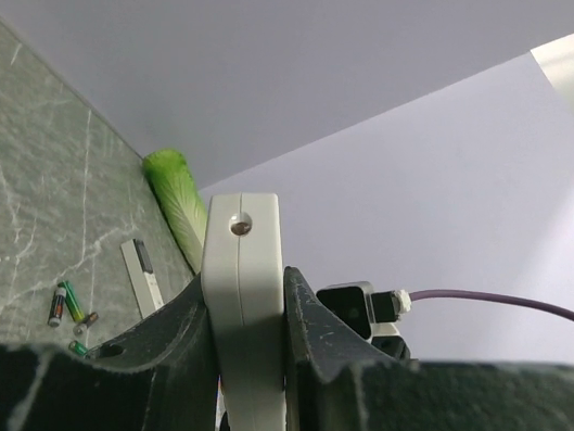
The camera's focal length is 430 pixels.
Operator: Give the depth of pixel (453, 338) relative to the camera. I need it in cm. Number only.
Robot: 80.5
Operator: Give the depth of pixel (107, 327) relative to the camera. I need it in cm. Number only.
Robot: 48.6
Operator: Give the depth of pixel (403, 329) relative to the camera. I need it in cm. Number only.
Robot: 82.7
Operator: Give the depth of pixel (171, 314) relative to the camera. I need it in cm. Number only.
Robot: 9.7
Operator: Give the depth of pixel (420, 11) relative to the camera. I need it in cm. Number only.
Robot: 79.1
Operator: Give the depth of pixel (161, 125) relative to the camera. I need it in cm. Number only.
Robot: 81.9
